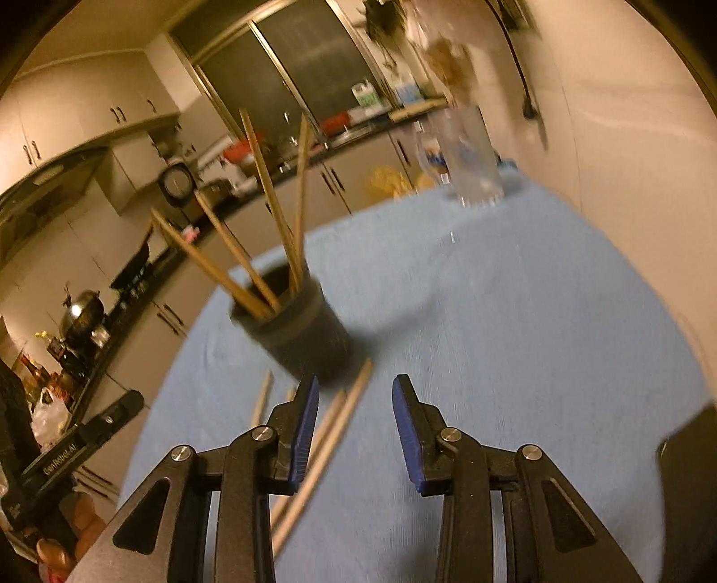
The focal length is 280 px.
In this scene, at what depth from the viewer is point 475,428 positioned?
164mm

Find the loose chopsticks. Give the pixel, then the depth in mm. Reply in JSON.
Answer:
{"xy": [334, 426], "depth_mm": 215}

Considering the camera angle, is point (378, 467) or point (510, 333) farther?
point (510, 333)

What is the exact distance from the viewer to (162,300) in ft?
3.283

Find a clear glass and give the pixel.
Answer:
[466,166]

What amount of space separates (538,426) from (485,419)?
4.0 cm

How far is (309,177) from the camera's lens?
1307 millimetres

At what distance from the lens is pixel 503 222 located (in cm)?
30.9

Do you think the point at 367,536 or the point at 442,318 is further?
the point at 442,318

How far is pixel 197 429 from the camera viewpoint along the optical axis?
286mm

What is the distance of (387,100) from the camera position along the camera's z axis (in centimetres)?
140.2

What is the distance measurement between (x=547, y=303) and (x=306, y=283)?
0.210 m

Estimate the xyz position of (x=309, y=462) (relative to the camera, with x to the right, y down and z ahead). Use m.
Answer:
(-0.035, 0.124, 0.199)

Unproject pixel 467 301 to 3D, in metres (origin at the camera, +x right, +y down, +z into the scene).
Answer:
(0.109, -0.008, 0.249)

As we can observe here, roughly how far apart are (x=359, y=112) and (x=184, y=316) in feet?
5.378

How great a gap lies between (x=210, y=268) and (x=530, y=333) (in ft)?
0.913

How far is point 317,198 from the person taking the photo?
1.387 metres

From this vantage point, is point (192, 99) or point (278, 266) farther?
point (192, 99)

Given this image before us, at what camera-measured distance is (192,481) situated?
56 mm
